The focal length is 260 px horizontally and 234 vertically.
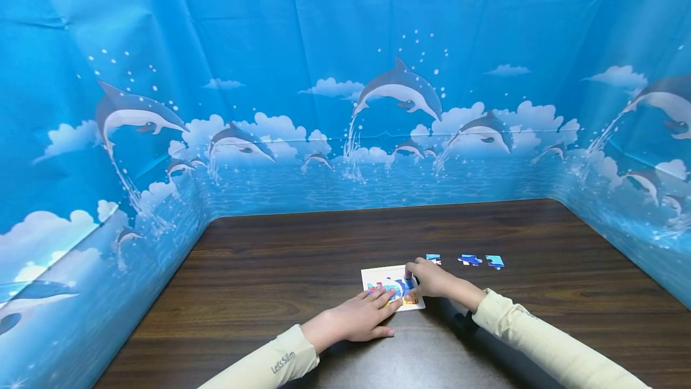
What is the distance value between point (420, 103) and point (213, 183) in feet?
1.908

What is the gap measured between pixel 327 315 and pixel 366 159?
40.9cm

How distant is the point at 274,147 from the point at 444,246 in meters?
0.489

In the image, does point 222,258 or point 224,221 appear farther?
point 224,221

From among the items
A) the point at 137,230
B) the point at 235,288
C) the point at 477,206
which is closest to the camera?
the point at 137,230

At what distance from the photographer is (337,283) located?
0.538 m

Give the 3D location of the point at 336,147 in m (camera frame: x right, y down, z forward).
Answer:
(-0.041, -0.128, 0.627)

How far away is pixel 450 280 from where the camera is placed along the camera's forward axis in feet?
1.355

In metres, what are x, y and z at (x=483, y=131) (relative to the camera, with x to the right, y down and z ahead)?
(0.306, -0.163, 0.602)

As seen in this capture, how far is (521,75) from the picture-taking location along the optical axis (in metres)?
0.522

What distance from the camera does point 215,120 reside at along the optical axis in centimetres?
59.2

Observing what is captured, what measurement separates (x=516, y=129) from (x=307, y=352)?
2.132ft

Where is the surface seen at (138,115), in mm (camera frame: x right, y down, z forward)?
(-422, -171, 501)

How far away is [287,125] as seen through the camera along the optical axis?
23.28 inches

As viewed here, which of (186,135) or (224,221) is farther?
(224,221)

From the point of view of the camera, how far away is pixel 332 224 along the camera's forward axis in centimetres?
72.9

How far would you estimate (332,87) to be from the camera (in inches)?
21.26

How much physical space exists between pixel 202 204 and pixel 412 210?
1.934ft

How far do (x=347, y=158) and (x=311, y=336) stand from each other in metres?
0.438

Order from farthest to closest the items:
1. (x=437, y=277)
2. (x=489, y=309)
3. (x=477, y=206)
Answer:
(x=477, y=206) > (x=437, y=277) > (x=489, y=309)

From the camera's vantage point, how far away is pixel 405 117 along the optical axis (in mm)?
581

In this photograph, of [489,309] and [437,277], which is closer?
[489,309]

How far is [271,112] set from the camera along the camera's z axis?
0.574 metres
